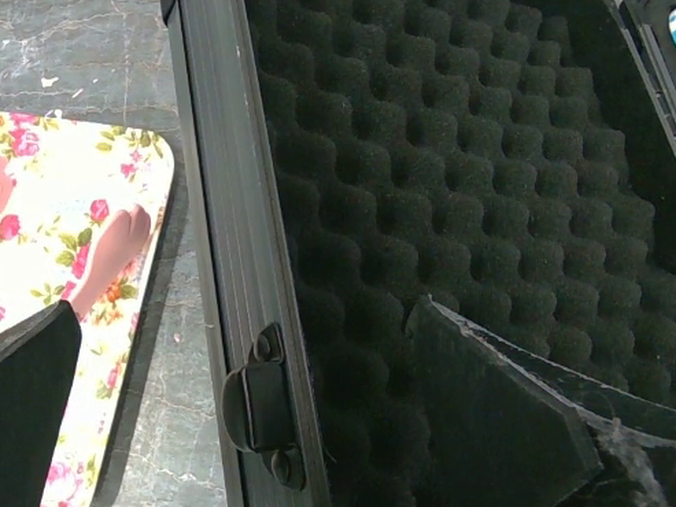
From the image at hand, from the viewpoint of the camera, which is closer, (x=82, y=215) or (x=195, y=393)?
(x=195, y=393)

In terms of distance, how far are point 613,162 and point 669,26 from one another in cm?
7.1

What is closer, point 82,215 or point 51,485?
point 51,485

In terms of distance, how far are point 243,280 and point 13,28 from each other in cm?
33.7

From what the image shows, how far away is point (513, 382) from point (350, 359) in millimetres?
53

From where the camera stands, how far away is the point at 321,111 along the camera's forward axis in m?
0.17

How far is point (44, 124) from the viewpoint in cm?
32.6

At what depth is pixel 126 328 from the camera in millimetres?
297

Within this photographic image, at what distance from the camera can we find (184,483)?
0.923 ft

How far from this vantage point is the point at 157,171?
32.0 centimetres

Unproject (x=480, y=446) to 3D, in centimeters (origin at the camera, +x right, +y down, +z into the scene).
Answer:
(2.6, 3.5, 11.4)

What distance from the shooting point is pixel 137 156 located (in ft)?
1.06

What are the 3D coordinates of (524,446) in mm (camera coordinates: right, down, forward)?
(29, 30, 98)

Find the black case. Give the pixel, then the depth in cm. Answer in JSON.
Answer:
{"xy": [466, 192], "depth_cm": 19.7}

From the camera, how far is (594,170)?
0.850 feet

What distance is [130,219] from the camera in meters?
0.28

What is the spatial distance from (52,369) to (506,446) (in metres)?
0.09

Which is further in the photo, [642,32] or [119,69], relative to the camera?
[119,69]
